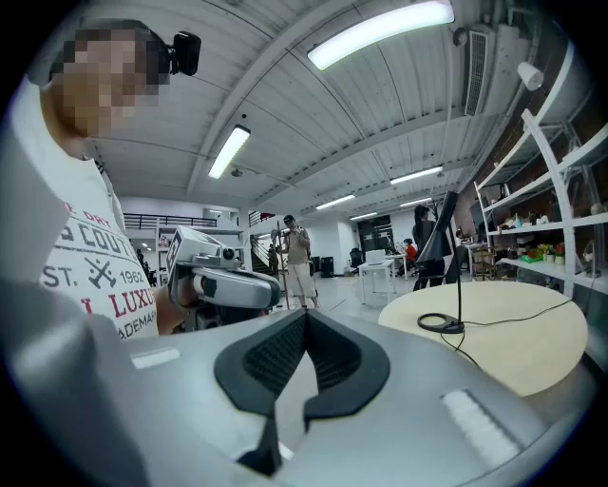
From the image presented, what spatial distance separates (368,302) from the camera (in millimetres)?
2707

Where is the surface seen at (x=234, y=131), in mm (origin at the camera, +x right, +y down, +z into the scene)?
(-831, -1252, 1299)

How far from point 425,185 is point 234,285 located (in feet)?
19.645

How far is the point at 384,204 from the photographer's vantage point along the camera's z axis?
16.178 feet

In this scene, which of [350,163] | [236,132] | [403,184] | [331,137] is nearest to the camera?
[236,132]

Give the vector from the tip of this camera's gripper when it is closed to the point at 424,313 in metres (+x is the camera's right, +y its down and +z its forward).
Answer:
(0.592, 0.308, 0.442)

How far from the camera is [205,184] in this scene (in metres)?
2.811

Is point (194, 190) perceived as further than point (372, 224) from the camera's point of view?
No

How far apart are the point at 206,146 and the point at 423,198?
6369mm

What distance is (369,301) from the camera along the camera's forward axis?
2.751 metres

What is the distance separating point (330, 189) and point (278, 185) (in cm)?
154.6

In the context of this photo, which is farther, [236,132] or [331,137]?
[331,137]

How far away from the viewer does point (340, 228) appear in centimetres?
501.4

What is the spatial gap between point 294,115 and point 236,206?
2.987 metres

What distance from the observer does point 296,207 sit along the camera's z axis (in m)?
5.108

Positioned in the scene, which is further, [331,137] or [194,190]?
[194,190]

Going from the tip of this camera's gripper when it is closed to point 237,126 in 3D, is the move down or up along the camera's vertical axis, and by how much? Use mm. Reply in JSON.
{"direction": "up", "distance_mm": 1334}

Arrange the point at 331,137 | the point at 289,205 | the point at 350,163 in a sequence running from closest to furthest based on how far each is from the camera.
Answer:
1. the point at 331,137
2. the point at 350,163
3. the point at 289,205

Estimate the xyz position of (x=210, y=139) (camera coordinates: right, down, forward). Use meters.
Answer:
(-1.284, -1.355, 1.452)

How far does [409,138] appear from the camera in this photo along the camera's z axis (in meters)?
1.927

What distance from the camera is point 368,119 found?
1647 mm

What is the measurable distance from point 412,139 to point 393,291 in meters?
3.249

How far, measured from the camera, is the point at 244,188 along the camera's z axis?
3.422 meters

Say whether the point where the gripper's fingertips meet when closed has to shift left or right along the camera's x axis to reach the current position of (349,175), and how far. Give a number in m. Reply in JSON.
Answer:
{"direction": "right", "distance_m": 1.082}

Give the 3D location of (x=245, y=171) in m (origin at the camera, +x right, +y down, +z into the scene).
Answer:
(-1.293, -1.465, 2.717)

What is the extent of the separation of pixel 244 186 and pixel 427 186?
6033 mm

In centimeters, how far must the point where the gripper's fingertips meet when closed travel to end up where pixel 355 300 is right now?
334.3
